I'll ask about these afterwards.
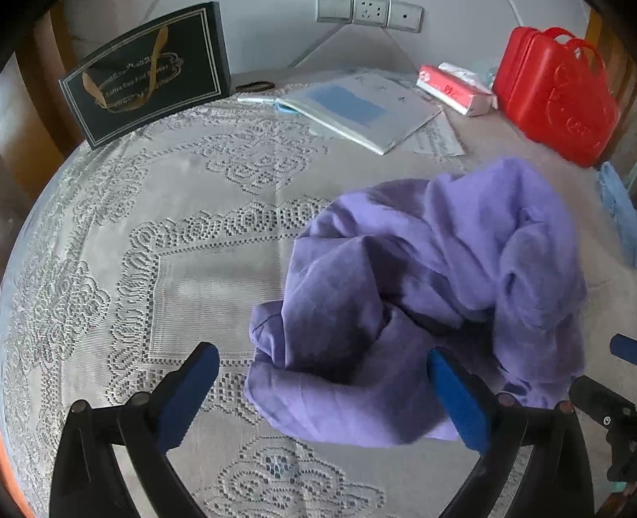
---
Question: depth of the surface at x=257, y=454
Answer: 0.116 m

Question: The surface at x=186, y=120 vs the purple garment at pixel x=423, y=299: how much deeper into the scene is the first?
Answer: 0.163 m

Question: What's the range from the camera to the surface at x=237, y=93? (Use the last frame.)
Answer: 0.325 m

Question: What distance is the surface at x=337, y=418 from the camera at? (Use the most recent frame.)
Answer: 0.088 m

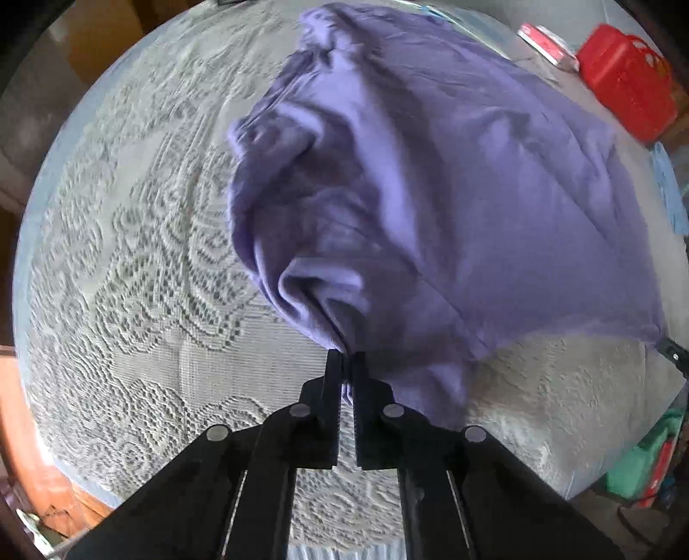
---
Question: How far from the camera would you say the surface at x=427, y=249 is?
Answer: 0.139 m

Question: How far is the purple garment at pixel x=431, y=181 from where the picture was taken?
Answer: 0.148 m

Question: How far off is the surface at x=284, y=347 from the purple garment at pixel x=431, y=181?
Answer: 0.130 m

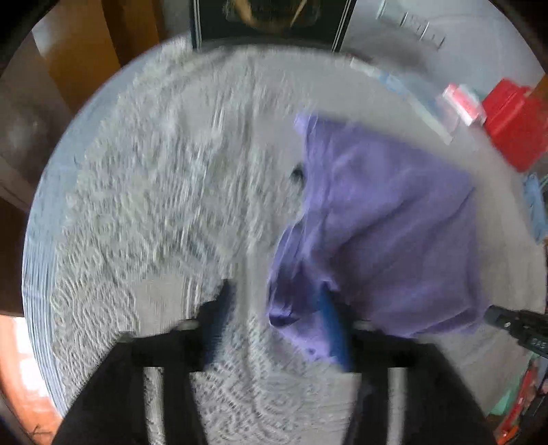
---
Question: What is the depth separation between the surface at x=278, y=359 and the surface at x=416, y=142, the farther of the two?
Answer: 0.125 m

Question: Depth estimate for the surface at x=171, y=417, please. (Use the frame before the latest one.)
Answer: 0.122 m

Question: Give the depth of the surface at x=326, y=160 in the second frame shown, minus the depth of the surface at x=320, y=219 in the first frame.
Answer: -0.034 m

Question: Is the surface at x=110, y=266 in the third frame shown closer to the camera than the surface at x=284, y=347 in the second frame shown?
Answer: no

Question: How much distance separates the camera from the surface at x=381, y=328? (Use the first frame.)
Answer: 0.126 m

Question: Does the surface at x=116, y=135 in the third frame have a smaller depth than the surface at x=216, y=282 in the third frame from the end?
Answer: no

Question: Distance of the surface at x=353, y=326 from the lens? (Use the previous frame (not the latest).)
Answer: 0.126 m

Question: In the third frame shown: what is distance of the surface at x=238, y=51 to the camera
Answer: 0.321 m

